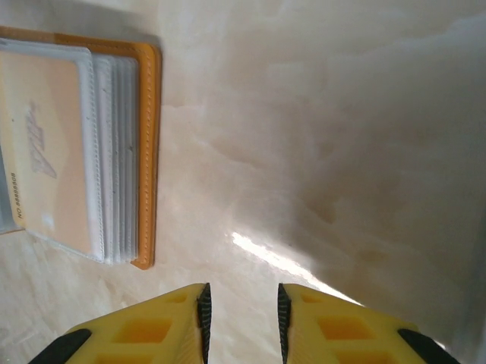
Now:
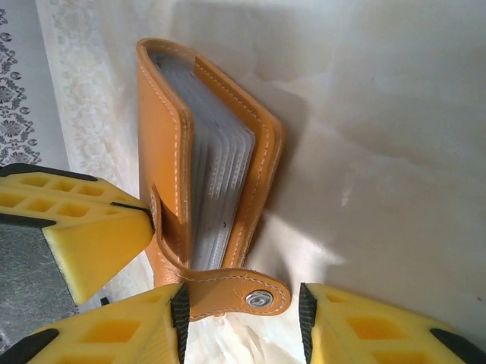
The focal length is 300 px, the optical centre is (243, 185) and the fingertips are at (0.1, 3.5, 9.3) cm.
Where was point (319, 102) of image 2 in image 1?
[198, 124]
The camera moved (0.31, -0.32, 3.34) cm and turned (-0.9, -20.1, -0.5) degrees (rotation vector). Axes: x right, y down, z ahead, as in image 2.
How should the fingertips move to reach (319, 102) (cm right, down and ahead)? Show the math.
Same point in image 1: (198, 124)
Lens distortion: small
With the camera's turn undone = (198, 124) rotated by (0.9, 20.1, 0.5) degrees = (305, 118)
Disparity in y = 118 - 102 = 16 px
Pixels from centre = 118 - 185 = -67 px
Depth = (focal length * move down - pixels from centre * move ahead) / disparity = (300 * (-0.32) - (-67) * 3.34) / 16 = (-96 - (-223.78)) / 16 = 127.78 / 16 = 8.0 cm
Right of the camera = (x - centre x) * depth / focal length = (319 - 243) * 8.0 / 300 = 2.0 cm
Down from the camera = (y - centre y) * depth / focal length = (102 - 185) * 8.0 / 300 = -2.2 cm
Offset = (right, down, depth) - fingertips = (2.0, -2.2, 8.0) - (0.1, 3.5, 9.3) = (1.9, -5.7, -1.3) cm
Between the fingers? no
